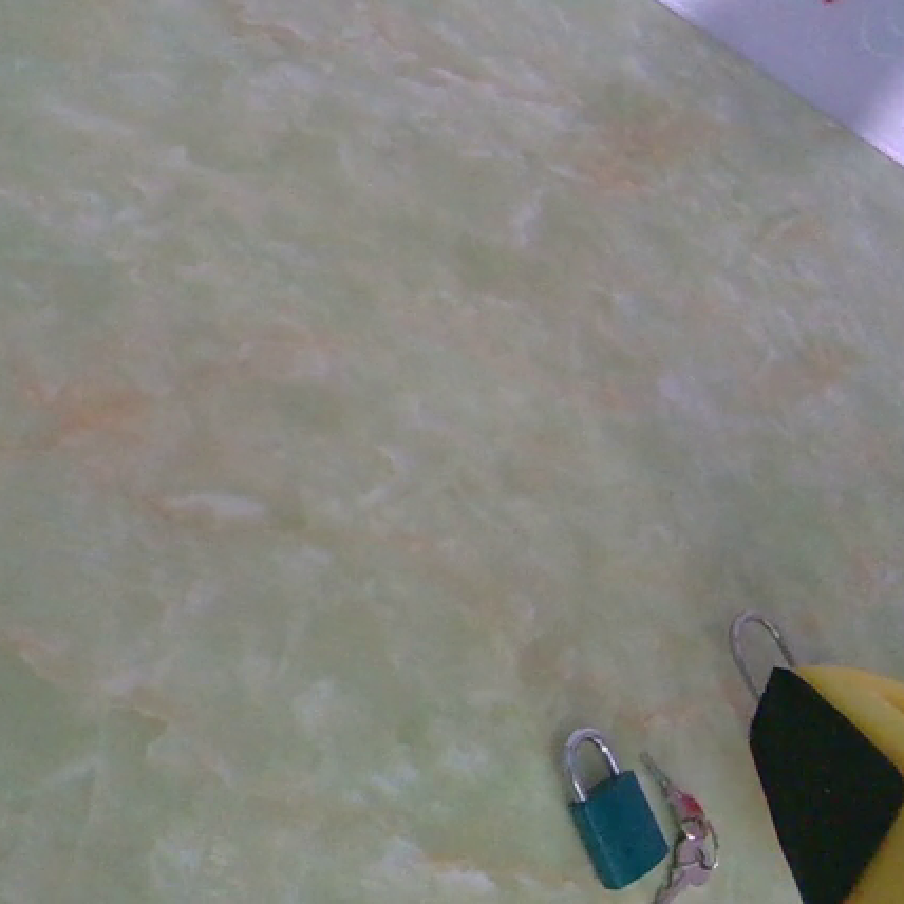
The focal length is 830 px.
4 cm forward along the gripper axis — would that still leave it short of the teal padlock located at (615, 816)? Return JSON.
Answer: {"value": true}
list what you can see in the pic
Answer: A teal padlock, some small keys on a ring, a black and yellow object with a metal loop showing past it, and a shiny silvery-white panel in the corner, all on a green marbled surface.
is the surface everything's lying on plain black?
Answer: No, it's marbled, mostly pale green.
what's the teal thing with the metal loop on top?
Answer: It's a padlock with a silver shackle.
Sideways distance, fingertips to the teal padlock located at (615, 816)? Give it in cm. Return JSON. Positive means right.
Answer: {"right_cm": 7.6}
